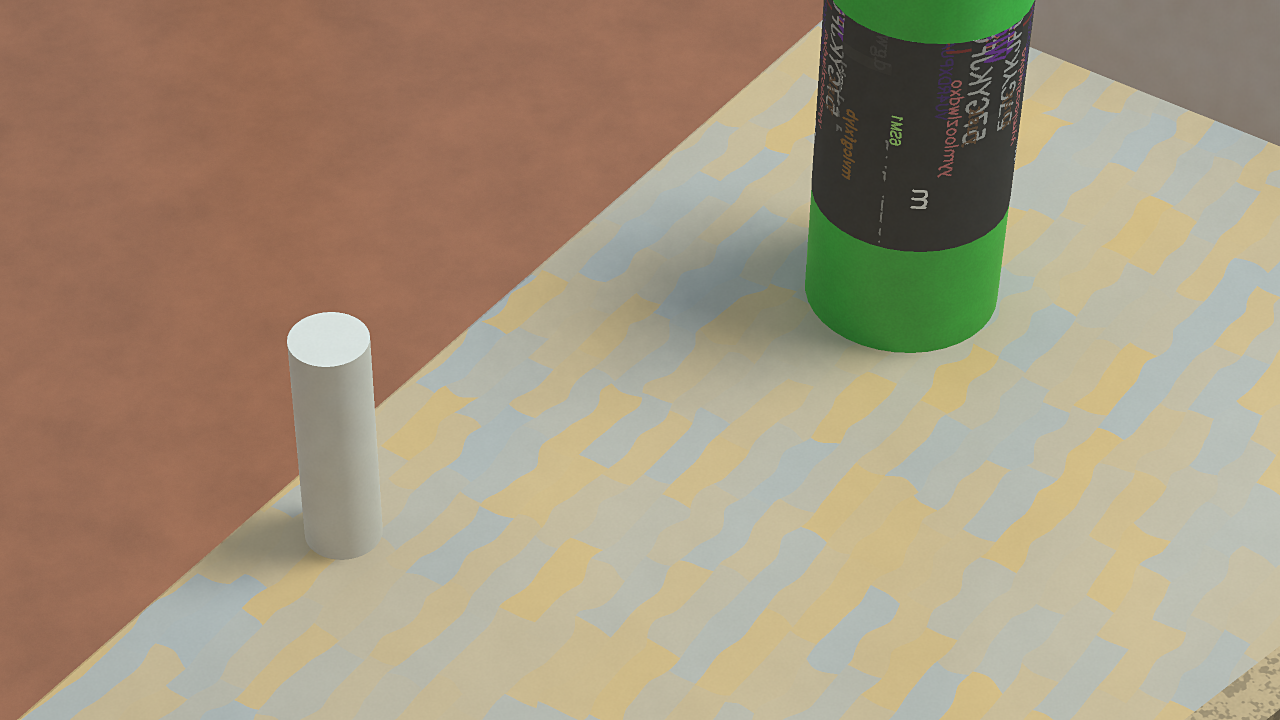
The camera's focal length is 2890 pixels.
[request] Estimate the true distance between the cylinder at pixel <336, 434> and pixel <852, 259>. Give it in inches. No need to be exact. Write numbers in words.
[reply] Seven inches
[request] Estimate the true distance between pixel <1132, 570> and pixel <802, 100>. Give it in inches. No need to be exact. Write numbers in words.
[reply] Nine inches
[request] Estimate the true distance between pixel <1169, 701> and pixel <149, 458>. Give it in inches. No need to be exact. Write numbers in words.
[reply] Fifty-six inches
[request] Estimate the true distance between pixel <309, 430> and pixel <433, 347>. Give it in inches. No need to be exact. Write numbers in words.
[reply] Fifty-six inches
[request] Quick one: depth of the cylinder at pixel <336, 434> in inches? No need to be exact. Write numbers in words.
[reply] Thirty-one inches
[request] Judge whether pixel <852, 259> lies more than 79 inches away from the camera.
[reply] No
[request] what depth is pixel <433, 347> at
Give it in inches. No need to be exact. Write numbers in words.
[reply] Eighty-six inches
